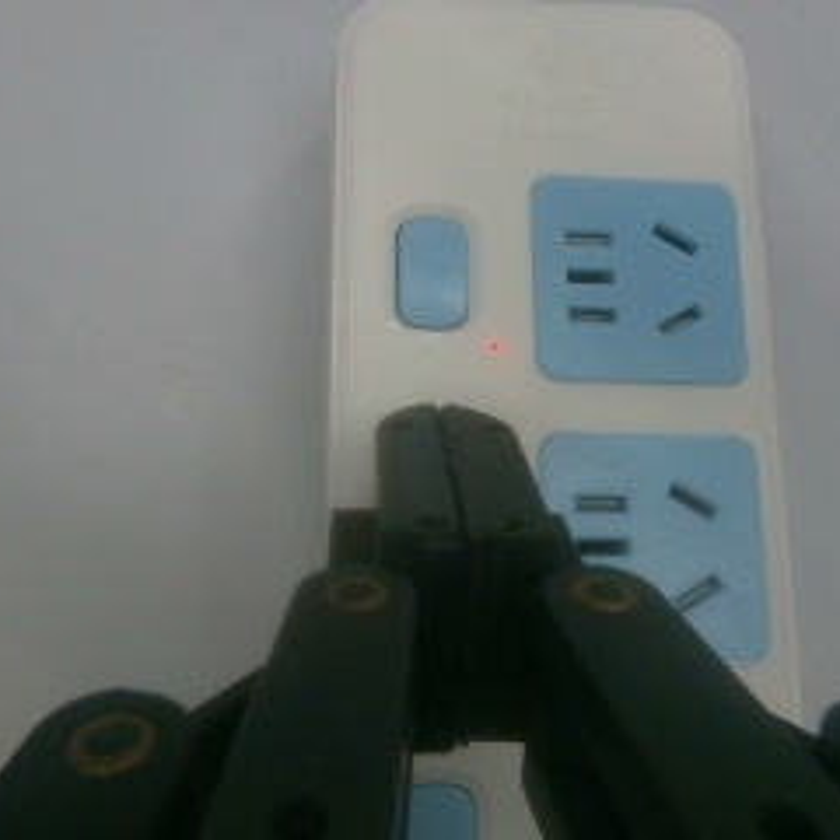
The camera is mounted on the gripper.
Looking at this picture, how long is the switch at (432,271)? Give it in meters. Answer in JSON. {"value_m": 0.018}
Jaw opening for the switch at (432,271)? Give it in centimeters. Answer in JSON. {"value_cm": 1.1}
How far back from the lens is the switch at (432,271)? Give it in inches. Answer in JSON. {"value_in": 4.7}
